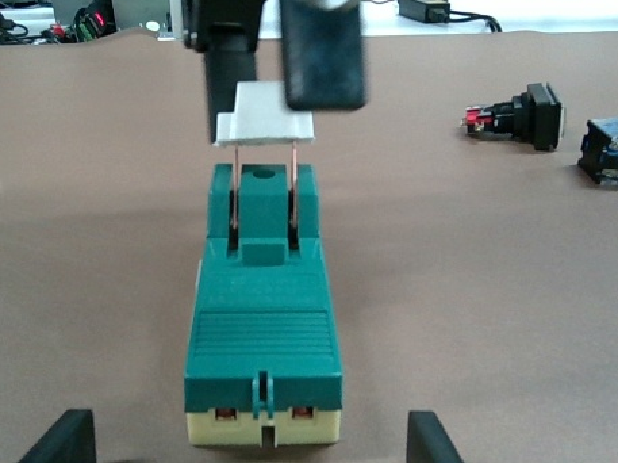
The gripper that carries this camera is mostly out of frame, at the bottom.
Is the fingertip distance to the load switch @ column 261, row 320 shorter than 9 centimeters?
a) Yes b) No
a
